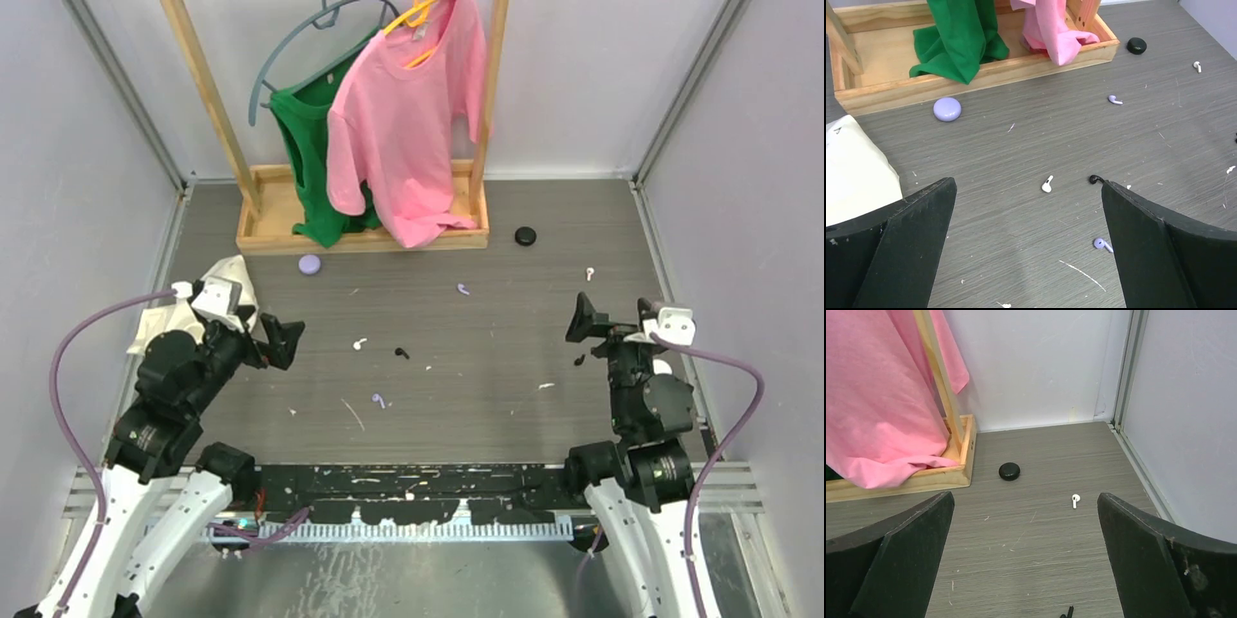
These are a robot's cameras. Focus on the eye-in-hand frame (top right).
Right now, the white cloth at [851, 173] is 31 cm from the gripper tips.
